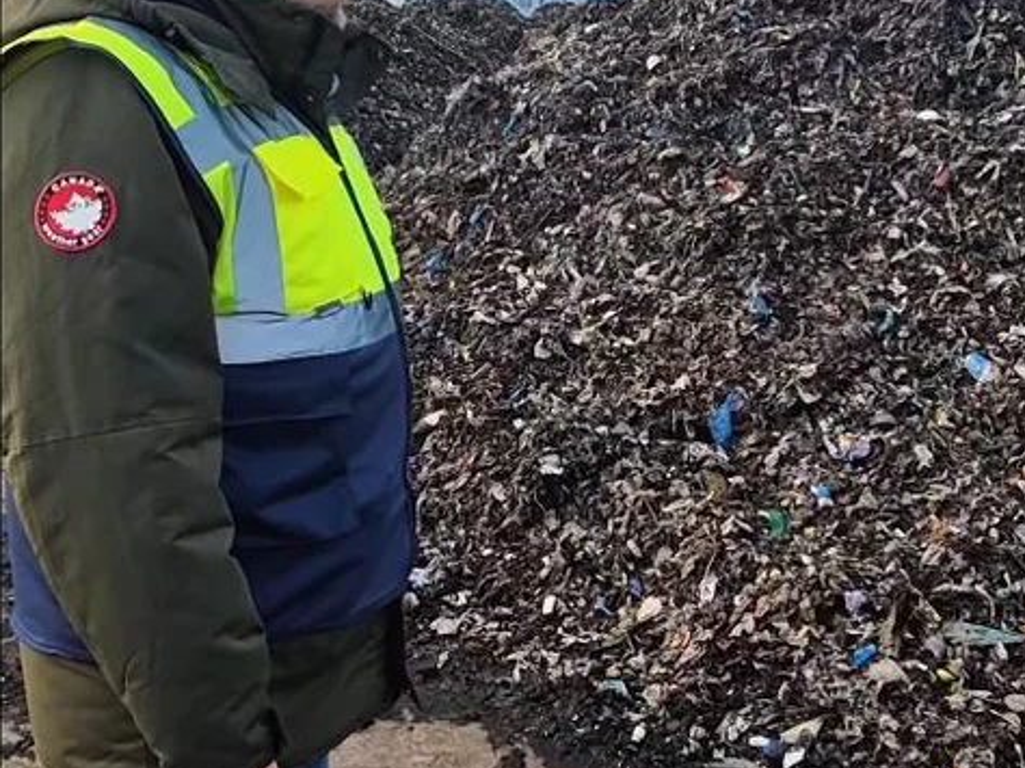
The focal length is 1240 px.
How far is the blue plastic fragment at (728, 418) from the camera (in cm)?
402.0
